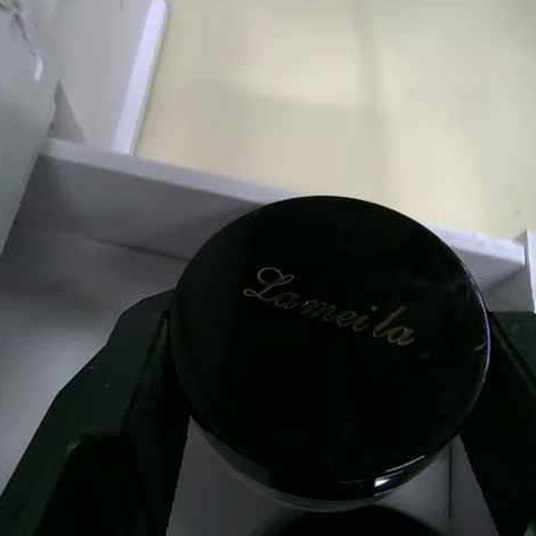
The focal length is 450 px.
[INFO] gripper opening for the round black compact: 4.9 cm
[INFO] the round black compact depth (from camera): 6.8 cm
